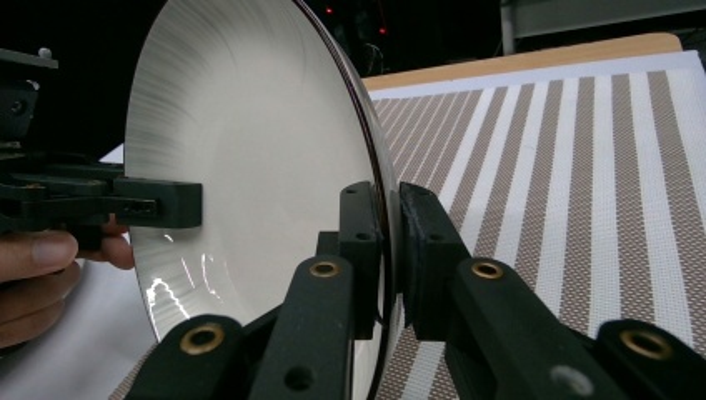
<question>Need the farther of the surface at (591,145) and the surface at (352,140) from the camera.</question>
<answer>the surface at (591,145)</answer>
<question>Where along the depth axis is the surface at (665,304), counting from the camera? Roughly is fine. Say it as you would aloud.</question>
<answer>six inches</answer>
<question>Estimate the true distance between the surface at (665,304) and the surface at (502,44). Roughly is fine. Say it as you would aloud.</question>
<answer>sixty-six inches</answer>
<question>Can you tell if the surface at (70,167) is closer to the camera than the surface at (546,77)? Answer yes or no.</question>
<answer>yes</answer>
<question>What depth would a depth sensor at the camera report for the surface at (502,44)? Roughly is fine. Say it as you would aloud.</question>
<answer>sixty-two inches</answer>
